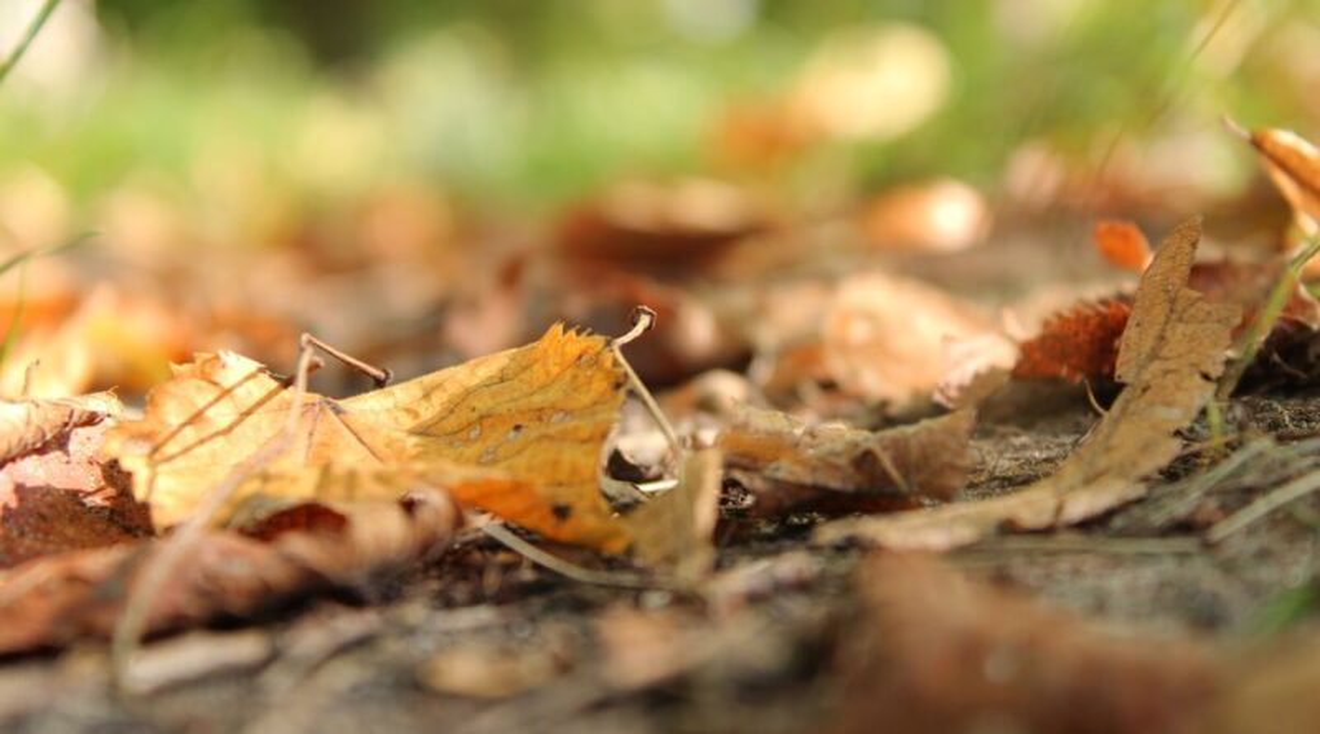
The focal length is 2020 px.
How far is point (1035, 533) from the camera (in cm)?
24.2
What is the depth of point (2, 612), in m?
0.230
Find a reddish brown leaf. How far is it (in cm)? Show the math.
Pixel: (1076, 343)
Endpoints: (1015, 376), (1131, 312)
Span in pixels = sqrt((1131 - 1015)^2 + (376 - 312)^2) = 132 px
Real span: about 2.1 cm
Depth = focal length * real span / span in pixels = 2020 * 2.1 / 132 = 32.1 cm
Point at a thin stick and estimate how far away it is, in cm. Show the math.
Pixel: (190, 536)
Endpoints: (111, 665), (312, 355)
Span in pixels = sqrt((312 - 111)^2 + (665 - 355)^2) = 369 px
Real span: about 4.1 cm
Depth = focal length * real span / span in pixels = 2020 * 4.1 / 369 = 22.4 cm
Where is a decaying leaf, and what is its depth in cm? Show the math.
Pixel: (396, 439)
Endpoints: (109, 439), (609, 429)
Span in pixels = sqrt((609 - 109)^2 + (439 - 429)^2) = 500 px
Real span: about 6.5 cm
Depth = focal length * real span / span in pixels = 2020 * 6.5 / 500 = 26.3 cm
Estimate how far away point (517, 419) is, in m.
0.269
